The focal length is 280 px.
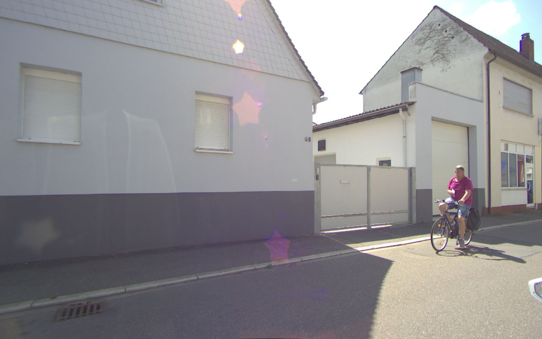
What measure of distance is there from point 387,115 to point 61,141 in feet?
33.1

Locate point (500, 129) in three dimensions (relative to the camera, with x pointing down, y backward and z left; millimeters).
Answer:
(-1957, -13352, -10913)

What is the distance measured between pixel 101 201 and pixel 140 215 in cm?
73

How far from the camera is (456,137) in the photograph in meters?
11.8

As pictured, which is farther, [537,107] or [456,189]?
[537,107]

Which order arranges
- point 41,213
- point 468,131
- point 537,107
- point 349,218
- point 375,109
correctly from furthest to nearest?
1. point 537,107
2. point 468,131
3. point 375,109
4. point 349,218
5. point 41,213

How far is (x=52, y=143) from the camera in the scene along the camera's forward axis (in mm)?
4864

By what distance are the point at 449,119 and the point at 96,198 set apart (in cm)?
1212

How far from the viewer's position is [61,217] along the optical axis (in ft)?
16.1

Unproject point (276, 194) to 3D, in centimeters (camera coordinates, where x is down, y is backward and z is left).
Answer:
(56, -704, -8)

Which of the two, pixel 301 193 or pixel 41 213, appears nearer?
pixel 41 213

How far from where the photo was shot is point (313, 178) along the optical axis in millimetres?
7652

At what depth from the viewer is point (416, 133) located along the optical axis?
9846 mm

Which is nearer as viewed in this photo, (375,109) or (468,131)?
(375,109)

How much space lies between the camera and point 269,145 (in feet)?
22.9

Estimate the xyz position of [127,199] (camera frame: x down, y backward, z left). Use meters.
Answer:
(0.52, -5.43, 2.84)

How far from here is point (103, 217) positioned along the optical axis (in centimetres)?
525

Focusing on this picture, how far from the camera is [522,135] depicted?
14675 millimetres

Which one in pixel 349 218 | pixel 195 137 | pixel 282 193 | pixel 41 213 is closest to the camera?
pixel 41 213

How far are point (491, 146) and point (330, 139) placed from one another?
289 inches

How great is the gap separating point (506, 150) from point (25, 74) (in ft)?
59.9

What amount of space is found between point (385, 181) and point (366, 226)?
1609mm

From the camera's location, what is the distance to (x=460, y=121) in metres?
11.5
